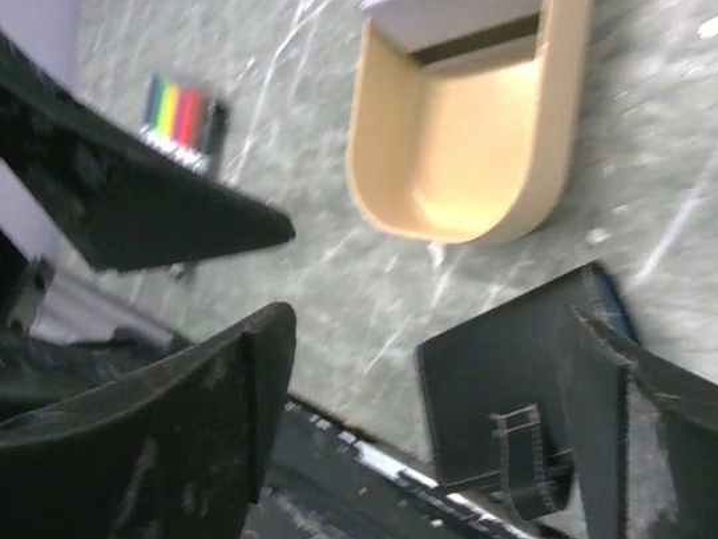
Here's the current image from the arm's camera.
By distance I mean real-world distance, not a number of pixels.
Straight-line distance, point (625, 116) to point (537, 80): 4.9cm.
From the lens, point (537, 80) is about 21.0cm away.
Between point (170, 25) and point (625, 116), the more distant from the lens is point (170, 25).
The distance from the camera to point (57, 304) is 65.3cm.
